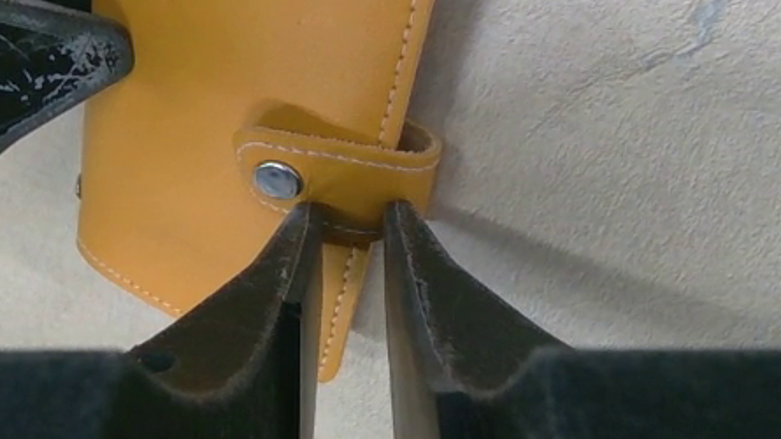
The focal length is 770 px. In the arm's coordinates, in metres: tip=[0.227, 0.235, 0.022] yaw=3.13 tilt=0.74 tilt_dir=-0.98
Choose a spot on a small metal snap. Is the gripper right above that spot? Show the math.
Small metal snap: at (276, 178)
Going straight down, the gripper lands at: (351, 215)
Error right in the picture ≈ -0.013 m
Error up in the picture ≈ 0.007 m
Picture right, in the arm's axes = (cos(yaw), sin(yaw)) = (cos(3.13), sin(3.13)) = (-1.000, 0.012)
Picture up, in the arm's axes = (-sin(yaw), cos(yaw)) = (-0.012, -1.000)
Move = error right · picture right + error up · picture up = -0.013 · (-1.000, 0.012) + 0.007 · (-0.012, -1.000) = (0.013, -0.007) m
Goal = tip + move = (0.227, 0.235) + (0.013, -0.007) = (0.240, 0.228) m
Length of the move = √(0.013² + (-0.007)²) = 0.015 m
Lined up (within 0.02 m)? 0.015 < 0.02, so yes
